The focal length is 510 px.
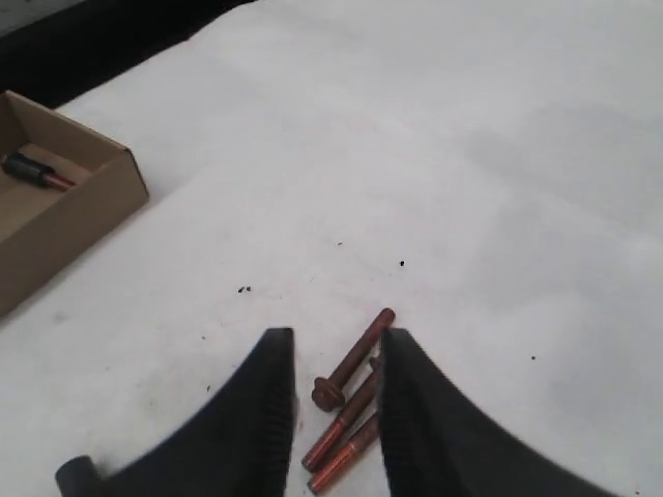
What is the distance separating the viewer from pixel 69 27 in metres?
0.510

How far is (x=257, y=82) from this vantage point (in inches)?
17.32

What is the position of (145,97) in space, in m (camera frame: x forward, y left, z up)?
(0.430, 0.156, 0.107)

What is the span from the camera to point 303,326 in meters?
0.295

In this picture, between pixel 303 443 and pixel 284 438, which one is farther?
pixel 303 443

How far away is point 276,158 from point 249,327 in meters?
0.139

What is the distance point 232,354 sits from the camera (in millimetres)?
286

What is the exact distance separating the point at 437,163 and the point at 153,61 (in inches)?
10.69

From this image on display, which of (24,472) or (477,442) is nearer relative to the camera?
(477,442)

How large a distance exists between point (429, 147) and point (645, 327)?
0.182 meters

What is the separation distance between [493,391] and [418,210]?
12.7cm

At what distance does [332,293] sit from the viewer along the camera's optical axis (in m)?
0.308

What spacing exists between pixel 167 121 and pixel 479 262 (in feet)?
0.865

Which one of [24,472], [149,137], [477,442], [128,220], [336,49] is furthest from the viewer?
[336,49]

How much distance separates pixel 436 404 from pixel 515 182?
304mm

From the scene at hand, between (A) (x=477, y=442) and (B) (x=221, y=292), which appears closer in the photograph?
(A) (x=477, y=442)

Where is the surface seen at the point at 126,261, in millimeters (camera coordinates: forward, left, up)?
(327, 130, -22)

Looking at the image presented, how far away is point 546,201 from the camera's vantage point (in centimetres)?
34.7

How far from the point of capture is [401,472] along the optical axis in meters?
0.093

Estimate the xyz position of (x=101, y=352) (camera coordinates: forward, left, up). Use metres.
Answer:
(0.289, 0.129, -0.071)

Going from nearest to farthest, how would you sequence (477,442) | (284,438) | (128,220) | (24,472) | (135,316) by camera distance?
(477,442) < (284,438) < (24,472) < (135,316) < (128,220)

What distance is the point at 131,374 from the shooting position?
0.920 ft

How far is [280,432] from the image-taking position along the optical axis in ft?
0.314
